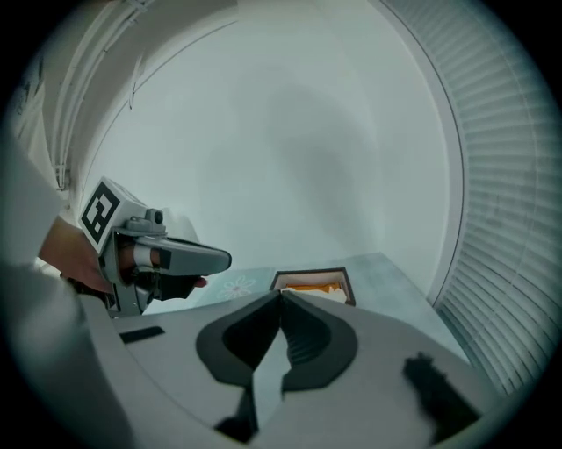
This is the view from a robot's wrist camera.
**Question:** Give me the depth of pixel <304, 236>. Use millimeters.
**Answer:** Roughly 518 millimeters.

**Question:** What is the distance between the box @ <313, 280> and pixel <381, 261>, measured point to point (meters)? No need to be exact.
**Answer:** Roughly 0.30 meters.

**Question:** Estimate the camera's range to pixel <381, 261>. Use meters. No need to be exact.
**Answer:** Roughly 0.43 meters.

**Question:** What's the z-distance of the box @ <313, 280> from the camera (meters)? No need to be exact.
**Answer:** Roughly 0.35 meters.

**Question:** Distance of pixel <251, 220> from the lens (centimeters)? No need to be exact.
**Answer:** Roughly 53 centimeters.

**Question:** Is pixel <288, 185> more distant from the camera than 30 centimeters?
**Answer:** Yes.

